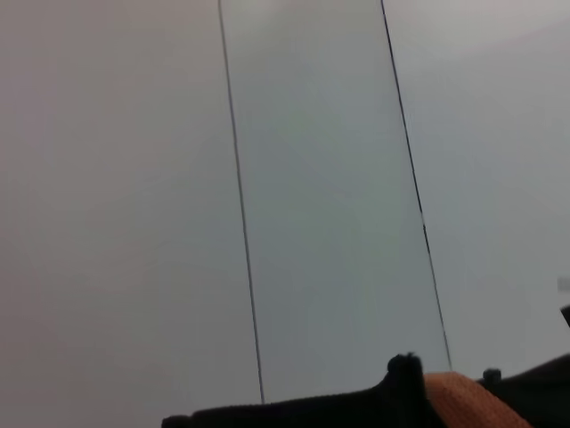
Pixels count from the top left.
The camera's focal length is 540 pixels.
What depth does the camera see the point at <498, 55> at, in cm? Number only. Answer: 87.2
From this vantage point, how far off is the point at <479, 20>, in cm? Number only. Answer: 89.4
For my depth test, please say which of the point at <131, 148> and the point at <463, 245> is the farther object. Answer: point at <463, 245>
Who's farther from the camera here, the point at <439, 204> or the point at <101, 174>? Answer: point at <439, 204>
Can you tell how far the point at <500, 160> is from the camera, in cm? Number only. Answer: 85.3
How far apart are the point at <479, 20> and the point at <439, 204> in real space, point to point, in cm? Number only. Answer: 30.8
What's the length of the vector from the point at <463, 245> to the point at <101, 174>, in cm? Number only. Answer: 58.9
